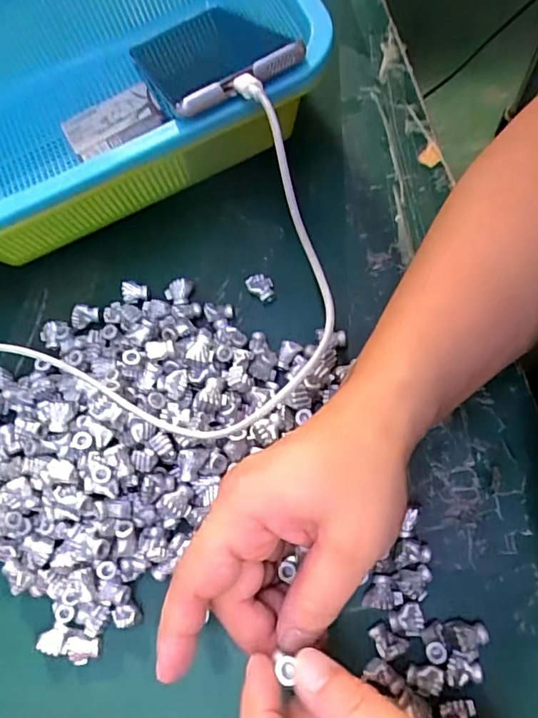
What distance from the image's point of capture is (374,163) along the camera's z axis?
35.9 cm

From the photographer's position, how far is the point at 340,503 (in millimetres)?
197

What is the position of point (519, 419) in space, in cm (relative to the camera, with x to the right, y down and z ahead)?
(13.9, 3.3, 29.4)

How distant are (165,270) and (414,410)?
0.21 m

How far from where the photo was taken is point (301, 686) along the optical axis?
192 millimetres

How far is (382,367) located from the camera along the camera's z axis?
0.783ft

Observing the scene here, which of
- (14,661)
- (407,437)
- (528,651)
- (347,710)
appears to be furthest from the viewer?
(14,661)

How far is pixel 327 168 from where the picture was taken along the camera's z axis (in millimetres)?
376

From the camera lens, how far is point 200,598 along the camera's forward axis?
7.86 inches

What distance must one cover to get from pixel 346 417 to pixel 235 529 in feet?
0.21

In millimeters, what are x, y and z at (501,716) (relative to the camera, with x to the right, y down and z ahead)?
(110, 169, 252)

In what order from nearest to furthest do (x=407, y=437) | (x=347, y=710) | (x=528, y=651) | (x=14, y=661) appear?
(x=347, y=710), (x=407, y=437), (x=528, y=651), (x=14, y=661)

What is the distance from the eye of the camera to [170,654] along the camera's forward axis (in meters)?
0.20

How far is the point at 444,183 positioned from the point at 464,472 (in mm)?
186

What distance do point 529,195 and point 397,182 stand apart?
0.350 ft

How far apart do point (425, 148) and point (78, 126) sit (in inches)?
9.50

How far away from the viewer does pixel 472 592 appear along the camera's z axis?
0.887ft

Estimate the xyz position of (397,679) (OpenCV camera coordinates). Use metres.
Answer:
(0.062, 0.153, 0.255)

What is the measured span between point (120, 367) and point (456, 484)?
194 mm

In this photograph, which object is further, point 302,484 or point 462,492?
point 462,492

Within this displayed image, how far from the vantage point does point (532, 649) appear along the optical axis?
0.26 meters

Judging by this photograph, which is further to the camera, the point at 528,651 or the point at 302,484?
the point at 528,651
